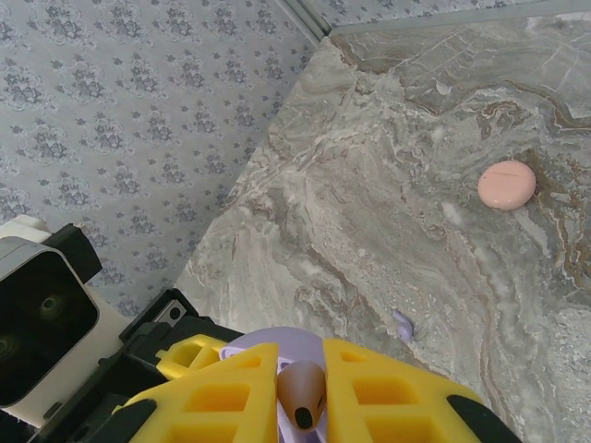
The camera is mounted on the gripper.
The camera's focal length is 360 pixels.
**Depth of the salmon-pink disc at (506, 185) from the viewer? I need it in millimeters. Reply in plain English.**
Roughly 338 millimetres from the viewpoint.

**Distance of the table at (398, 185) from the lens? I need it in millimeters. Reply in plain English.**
I'd estimate 448 millimetres.

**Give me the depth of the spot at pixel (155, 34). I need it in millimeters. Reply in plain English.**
Around 605 millimetres.

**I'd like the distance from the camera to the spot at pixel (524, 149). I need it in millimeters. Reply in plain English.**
Close to 360 millimetres.

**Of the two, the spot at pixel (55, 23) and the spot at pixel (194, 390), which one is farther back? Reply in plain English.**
That's the spot at pixel (55, 23).

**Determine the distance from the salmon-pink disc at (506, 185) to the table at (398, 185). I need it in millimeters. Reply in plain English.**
approx 132 millimetres

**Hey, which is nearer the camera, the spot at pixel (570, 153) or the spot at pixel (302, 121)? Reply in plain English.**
The spot at pixel (570, 153), by the look of it.

